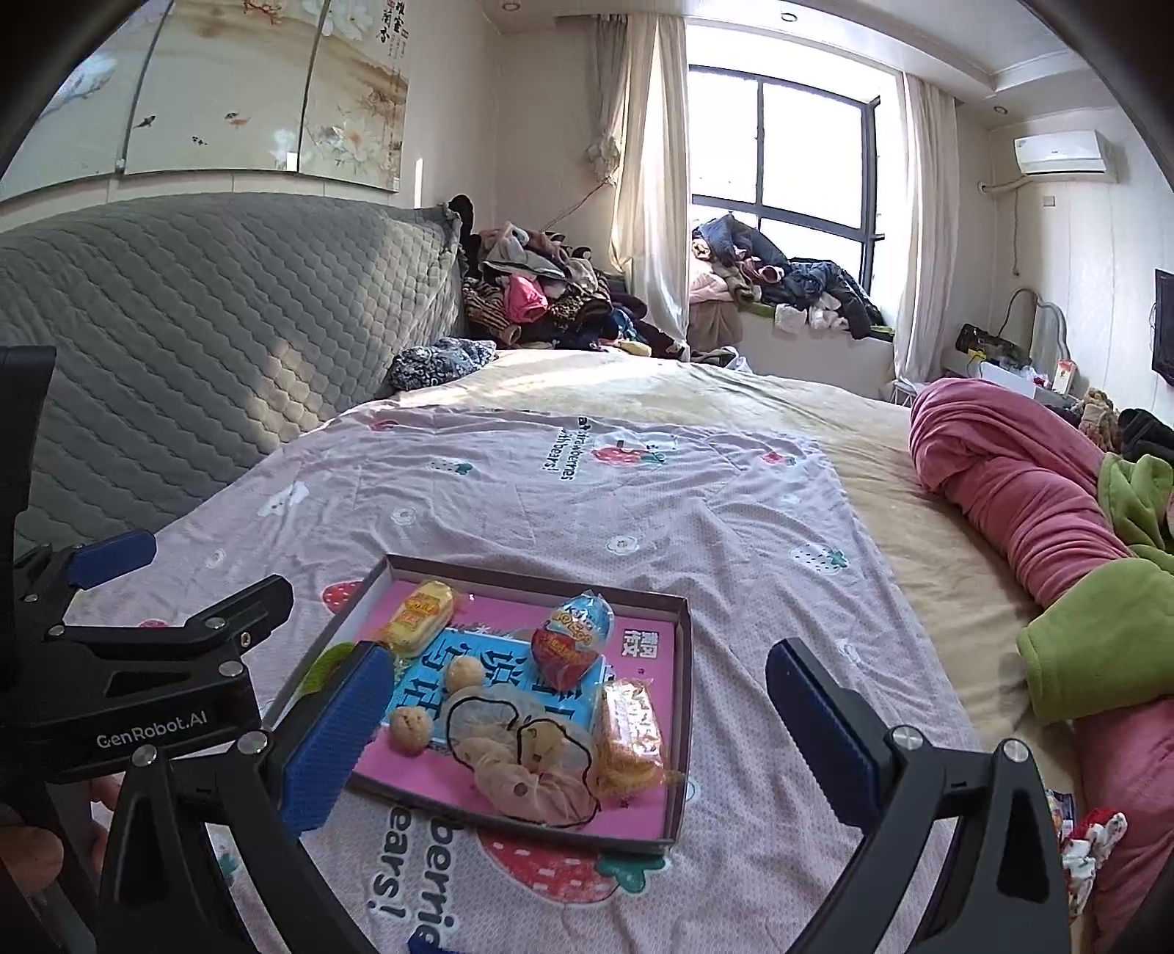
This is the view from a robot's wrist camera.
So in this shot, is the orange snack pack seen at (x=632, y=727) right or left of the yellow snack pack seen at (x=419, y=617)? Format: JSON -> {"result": "right"}
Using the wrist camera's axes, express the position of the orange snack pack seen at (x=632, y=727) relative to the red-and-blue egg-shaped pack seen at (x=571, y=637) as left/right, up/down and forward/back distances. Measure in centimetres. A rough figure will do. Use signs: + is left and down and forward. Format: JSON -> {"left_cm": -4, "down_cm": 5, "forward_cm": -6}
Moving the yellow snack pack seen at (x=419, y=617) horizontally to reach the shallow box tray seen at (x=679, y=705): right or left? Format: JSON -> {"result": "right"}
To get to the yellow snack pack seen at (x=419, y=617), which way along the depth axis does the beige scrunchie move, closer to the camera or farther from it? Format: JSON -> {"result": "farther"}
